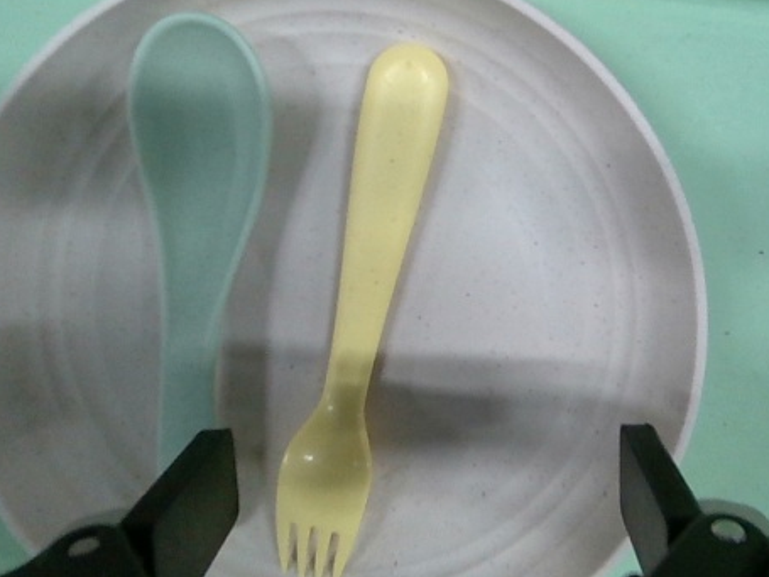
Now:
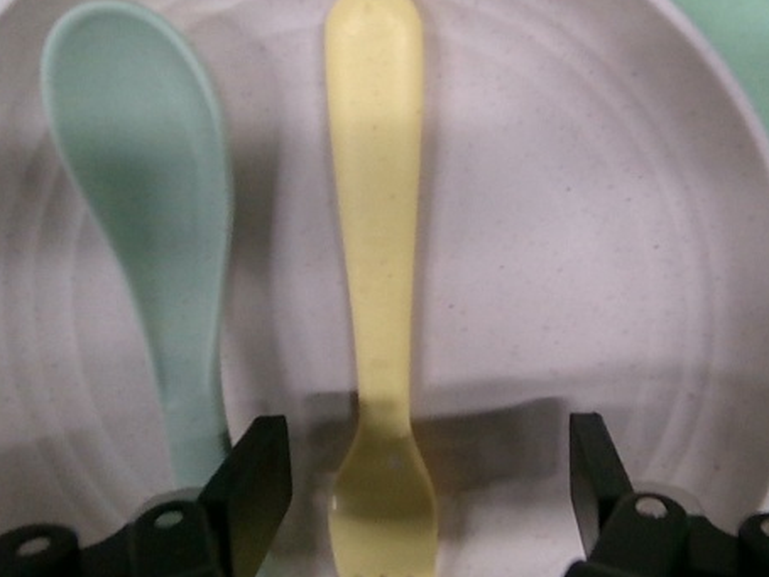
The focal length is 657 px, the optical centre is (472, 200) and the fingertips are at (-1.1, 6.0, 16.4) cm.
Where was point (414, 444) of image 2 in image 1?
[364, 426]
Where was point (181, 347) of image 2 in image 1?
[192, 304]
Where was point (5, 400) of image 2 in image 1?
[26, 314]
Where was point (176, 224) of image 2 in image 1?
[209, 201]
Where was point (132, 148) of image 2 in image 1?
[189, 132]
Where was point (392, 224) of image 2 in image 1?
[388, 241]
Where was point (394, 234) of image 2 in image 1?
[387, 249]
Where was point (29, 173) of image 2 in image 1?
[94, 131]
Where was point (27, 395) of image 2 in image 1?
[45, 313]
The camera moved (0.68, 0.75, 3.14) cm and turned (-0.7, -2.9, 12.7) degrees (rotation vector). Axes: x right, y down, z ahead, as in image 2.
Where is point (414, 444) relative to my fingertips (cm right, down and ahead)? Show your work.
In image 1: (364, 426)
Lens distortion: small
Without the rotation = (364, 426) rotated by (0.7, 2.9, -12.7) degrees = (449, 430)
Shift in x = 449 − 414 = 35 px
Pixels from centre = 449 − 472 = -23 px
Depth = (focal length × move right − pixels from centre × move ahead) / shift = (657 × 0.68 − (-23) × 3.14) / 35 = (446.76 − (-72.22)) / 35 = 518.98 / 35 = 14.8 cm
Right of the camera = (x − centre x) × depth / focal length = (414 − 472) × 14.8 / 657 = -1.3 cm
Down from the camera = (y − centre y) × depth / focal length = (444 − 200) × 14.8 / 657 = 5.5 cm
Offset = (right, down, depth) − fingertips = (-1.3, 5.5, 14.8) − (-1.1, 6.0, 16.4) = (-0.2, -0.5, -1.6) cm
Would closing now pinch that exact spot? yes
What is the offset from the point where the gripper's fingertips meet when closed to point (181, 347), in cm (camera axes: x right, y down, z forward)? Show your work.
In image 1: (192, 304)
Lens distortion: small
Without the rotation = (192, 304) rotated by (0.7, 2.9, -12.7) degrees = (259, 348)
Shift in x = 259 − 181 = 78 px
Pixels from centre = 259 − 472 = -213 px
Depth = (focal length × move right − pixels from centre × move ahead) / shift = (657 × 0.68 − (-213) × 3.14) / 78 = (446.76 − (-668.82)) / 78 = 1115.58 / 78 = 14.3 cm
Right of the camera = (x − centre x) × depth / focal length = (181 − 472) × 14.3 / 657 = -6.3 cm
Down from the camera = (y − centre y) × depth / focal length = (347 − 200) × 14.3 / 657 = 3.2 cm
Offset = (right, down, depth) − fingertips = (-6.3, 3.2, 14.3) − (-1.1, 6.0, 16.4) = (-5.2, -2.8, -2.1) cm
Would closing now pinch that exact spot? no
